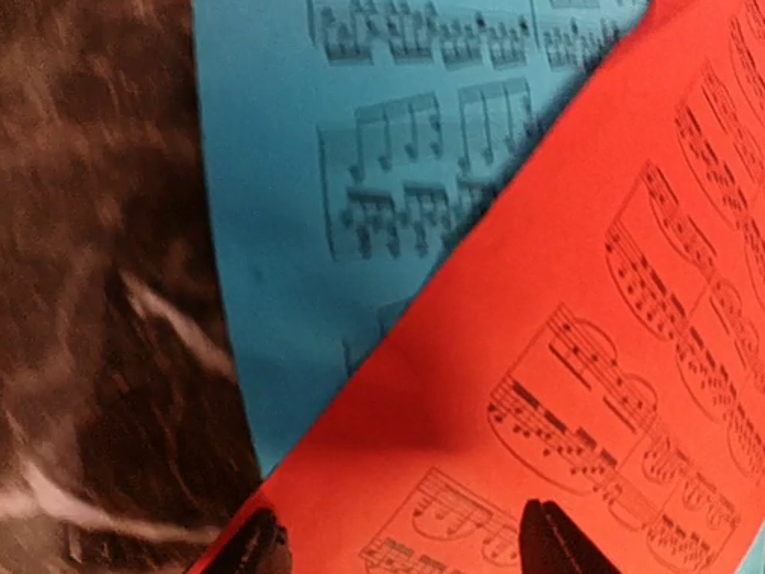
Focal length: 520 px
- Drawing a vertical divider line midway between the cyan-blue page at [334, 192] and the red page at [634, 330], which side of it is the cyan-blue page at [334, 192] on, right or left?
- left
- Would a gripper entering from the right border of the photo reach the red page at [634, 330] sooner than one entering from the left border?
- yes
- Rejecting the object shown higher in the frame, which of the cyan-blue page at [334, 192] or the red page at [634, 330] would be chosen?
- the red page
